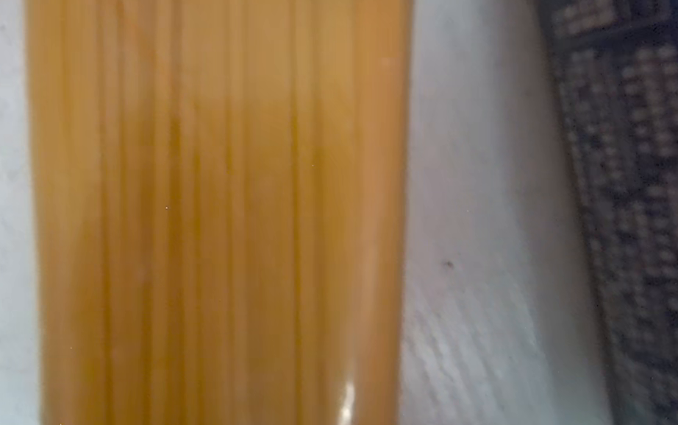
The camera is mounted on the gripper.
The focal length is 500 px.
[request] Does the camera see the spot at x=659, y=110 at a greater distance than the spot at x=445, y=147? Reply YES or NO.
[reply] NO
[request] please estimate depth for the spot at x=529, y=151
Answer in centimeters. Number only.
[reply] 10.5
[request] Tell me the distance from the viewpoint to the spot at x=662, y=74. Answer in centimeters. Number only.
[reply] 7.6
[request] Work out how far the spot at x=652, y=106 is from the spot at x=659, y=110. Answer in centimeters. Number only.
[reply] 0.1
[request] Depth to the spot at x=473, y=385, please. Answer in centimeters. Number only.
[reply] 11.0
